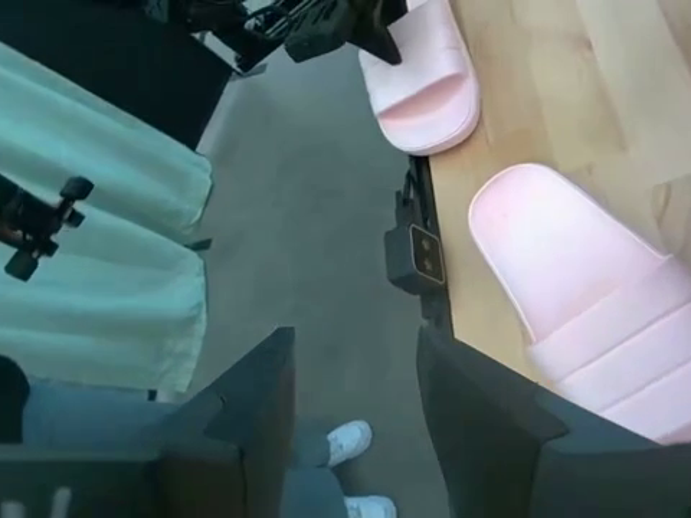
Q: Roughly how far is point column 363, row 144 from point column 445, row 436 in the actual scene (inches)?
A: 66.7 inches
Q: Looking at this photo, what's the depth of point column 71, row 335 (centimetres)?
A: 159.8 centimetres
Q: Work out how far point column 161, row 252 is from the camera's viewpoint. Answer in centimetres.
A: 197.9 centimetres
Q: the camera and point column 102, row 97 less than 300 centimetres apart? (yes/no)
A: yes
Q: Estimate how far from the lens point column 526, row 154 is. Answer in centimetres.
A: 38.2 centimetres
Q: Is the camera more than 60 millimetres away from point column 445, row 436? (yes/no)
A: yes
